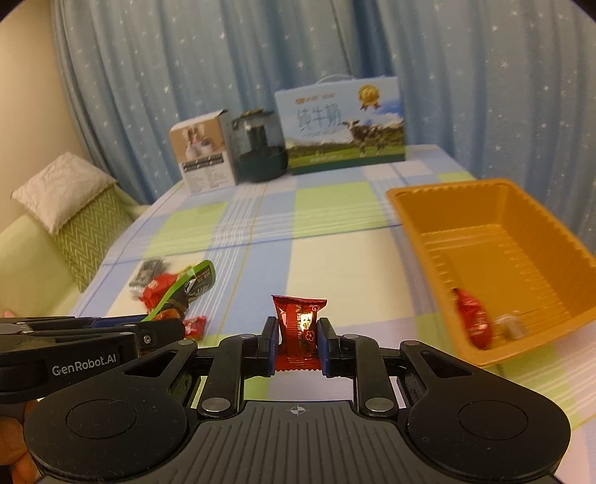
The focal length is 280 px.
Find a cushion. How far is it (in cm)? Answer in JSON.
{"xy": [63, 190], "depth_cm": 91.9}
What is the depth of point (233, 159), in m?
0.657
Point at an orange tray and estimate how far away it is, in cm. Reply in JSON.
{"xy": [492, 209], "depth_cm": 34.9}
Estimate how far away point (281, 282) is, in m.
0.362
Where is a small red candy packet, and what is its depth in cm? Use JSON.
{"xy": [299, 324], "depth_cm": 14.3}
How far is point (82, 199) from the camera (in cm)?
98.7
